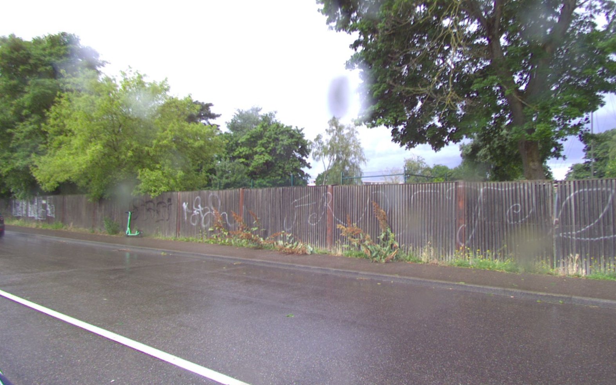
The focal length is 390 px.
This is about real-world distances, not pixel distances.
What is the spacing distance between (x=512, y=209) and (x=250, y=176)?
66774 millimetres

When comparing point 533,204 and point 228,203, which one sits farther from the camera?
point 228,203

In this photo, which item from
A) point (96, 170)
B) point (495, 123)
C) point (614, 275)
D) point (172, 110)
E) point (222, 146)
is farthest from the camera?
point (222, 146)

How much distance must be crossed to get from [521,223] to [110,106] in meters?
17.2

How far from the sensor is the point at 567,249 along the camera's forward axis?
27.3 feet

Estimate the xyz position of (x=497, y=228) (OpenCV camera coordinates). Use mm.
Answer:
(4478, 822, 9167)

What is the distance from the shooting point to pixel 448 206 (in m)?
9.90

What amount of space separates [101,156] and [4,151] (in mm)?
11551

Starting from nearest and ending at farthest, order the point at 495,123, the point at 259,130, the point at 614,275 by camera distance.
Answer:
the point at 614,275 < the point at 495,123 < the point at 259,130

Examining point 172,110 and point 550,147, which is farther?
point 172,110

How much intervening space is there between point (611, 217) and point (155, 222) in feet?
54.6

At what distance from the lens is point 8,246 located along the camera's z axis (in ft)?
50.0

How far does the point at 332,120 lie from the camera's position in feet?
262

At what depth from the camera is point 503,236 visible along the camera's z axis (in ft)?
29.9

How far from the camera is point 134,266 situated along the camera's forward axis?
18941 millimetres

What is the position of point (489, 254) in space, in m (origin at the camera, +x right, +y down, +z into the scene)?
(4.34, 1.45, 9.29)

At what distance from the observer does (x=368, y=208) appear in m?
11.3

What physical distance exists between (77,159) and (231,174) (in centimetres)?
4055

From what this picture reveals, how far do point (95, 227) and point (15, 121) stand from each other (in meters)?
9.01

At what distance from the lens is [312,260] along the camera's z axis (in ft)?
34.8

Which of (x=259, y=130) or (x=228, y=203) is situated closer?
(x=228, y=203)

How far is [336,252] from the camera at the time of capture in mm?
11685

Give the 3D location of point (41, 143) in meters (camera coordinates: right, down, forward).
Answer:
(-14.98, -2.70, 22.25)
